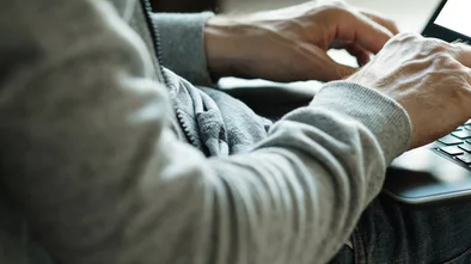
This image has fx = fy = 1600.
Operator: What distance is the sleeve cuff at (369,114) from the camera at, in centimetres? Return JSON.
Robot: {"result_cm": 143.0}
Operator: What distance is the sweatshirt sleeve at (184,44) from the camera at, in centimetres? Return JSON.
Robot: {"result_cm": 177.4}
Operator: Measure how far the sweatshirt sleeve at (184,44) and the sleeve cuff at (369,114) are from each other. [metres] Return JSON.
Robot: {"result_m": 0.403}
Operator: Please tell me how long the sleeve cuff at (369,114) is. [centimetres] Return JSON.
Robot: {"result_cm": 9.2}
